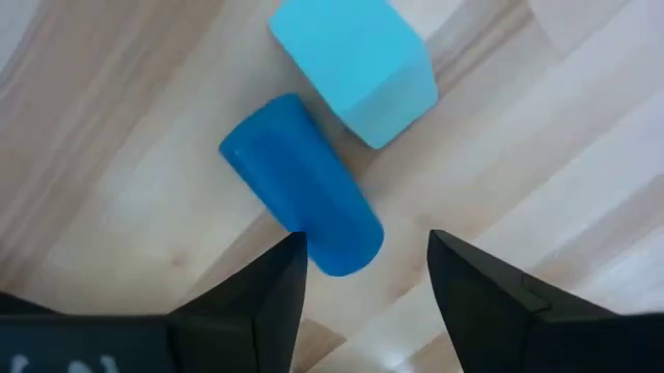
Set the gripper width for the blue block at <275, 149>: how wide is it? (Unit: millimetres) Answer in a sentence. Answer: The physical width of the blue block at <275, 149> comes out to 28 millimetres.
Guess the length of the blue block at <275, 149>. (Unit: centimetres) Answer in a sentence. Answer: Judging from the image, the blue block at <275, 149> is about 6.4 centimetres long.
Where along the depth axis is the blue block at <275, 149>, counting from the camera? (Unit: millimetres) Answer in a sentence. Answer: The distance between the lens and the blue block at <275, 149> is 101 millimetres.
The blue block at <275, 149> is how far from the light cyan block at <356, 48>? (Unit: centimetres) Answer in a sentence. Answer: In the real scene, the light cyan block at <356, 48> and the blue block at <275, 149> are separated by 3.8 centimetres, point to point.
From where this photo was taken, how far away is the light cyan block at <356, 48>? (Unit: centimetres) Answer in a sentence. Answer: From where the picture was taken, the light cyan block at <356, 48> is about 9.6 centimetres away.
